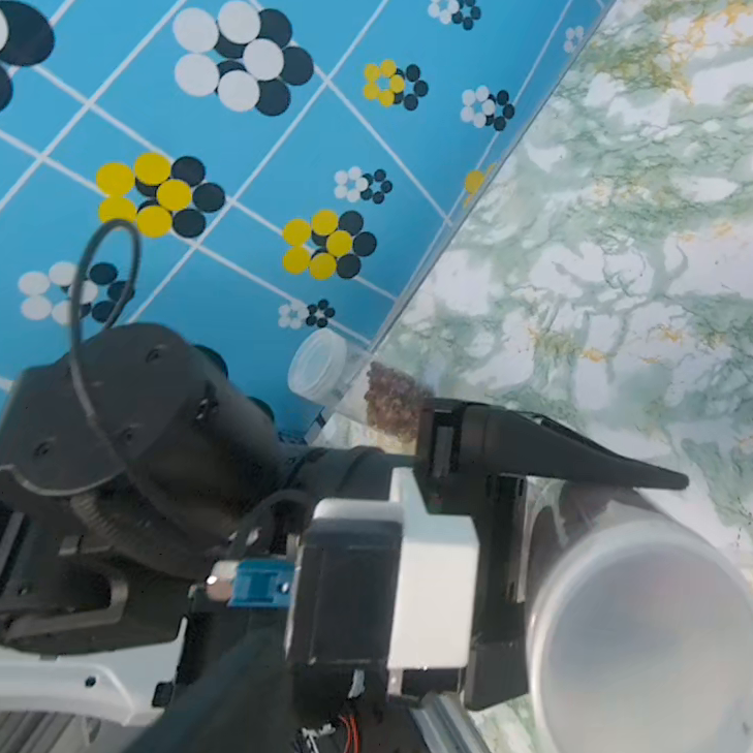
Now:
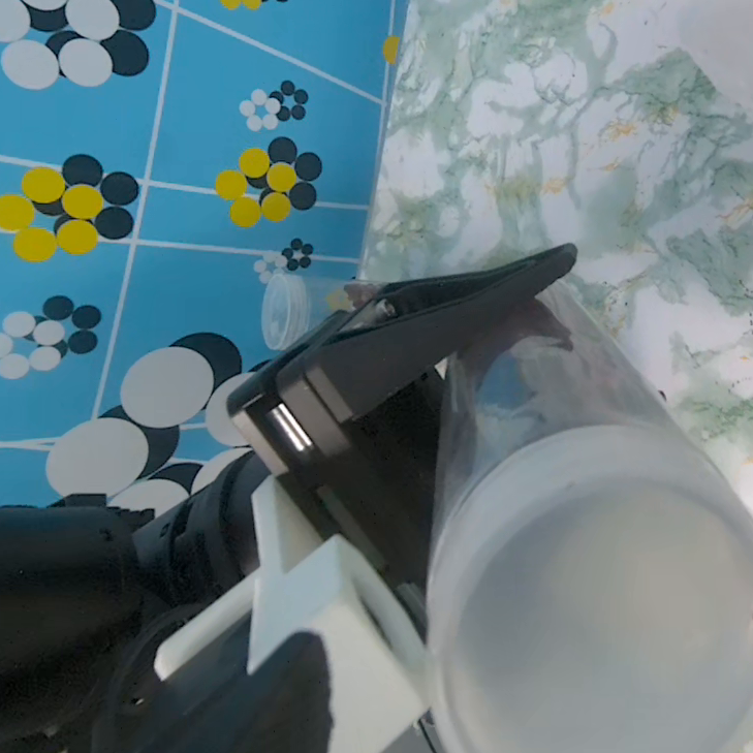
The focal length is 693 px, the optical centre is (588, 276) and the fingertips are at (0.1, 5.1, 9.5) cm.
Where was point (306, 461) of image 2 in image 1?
[439, 473]
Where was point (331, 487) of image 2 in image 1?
[441, 497]
